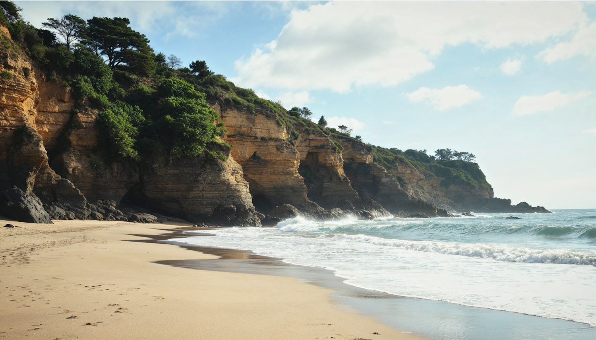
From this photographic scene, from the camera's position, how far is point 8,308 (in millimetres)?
3225

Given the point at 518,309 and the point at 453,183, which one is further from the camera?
the point at 453,183

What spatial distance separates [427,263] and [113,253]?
7.57 meters

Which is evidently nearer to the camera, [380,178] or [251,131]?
[251,131]

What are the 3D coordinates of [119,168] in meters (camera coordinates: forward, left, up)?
(22.84, 11.88, 0.11)

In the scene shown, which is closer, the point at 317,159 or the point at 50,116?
the point at 50,116

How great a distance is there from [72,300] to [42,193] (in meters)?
18.5

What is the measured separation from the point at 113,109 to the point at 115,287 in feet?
73.8

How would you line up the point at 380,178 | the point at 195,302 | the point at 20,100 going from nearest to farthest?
the point at 195,302
the point at 20,100
the point at 380,178

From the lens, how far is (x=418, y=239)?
586 inches

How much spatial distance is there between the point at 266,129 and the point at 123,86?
1287 cm

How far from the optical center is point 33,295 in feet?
12.2

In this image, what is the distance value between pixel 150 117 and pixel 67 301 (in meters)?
24.7

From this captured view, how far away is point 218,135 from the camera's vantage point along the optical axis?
1116 inches

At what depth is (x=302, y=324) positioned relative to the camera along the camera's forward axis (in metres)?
3.42

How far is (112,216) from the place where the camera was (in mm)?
20250

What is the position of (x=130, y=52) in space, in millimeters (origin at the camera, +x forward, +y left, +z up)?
(27859, 13617, 9572)

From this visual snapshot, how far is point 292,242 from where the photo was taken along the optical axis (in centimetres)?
1391

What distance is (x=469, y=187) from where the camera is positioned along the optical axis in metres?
77.4

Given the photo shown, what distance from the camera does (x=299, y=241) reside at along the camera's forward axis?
47.5ft

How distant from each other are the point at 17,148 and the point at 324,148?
99.9 feet

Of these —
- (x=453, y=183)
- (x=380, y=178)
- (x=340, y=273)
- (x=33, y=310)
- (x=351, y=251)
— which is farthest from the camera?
(x=453, y=183)

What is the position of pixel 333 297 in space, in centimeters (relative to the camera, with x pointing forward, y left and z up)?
(489, -50, -181)
